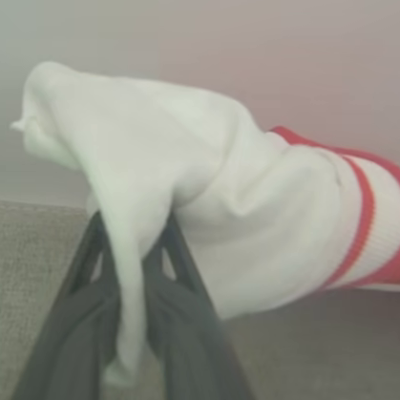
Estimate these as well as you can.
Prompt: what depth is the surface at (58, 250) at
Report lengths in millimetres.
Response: That's 216 millimetres.

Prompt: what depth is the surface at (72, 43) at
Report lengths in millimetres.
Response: That's 294 millimetres.

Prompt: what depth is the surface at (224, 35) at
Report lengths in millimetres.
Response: That's 303 millimetres.

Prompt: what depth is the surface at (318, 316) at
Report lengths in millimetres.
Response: That's 239 millimetres.

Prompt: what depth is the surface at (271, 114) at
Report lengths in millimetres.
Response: That's 350 millimetres.

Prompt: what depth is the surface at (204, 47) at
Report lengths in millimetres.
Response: That's 307 millimetres.

